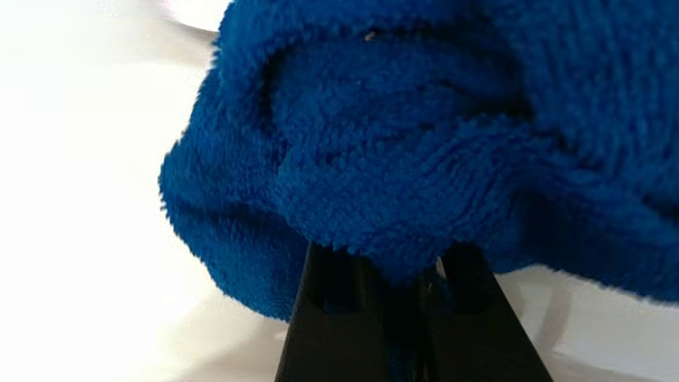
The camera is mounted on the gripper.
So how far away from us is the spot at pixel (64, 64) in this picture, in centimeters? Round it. 18 centimeters
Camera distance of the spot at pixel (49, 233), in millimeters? 190 millimeters
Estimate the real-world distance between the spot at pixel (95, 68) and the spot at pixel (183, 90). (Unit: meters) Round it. 0.04 meters
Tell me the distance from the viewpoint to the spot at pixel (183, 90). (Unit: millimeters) 178 millimeters
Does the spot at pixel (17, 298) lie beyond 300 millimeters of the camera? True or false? false
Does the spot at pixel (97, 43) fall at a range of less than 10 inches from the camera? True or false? true
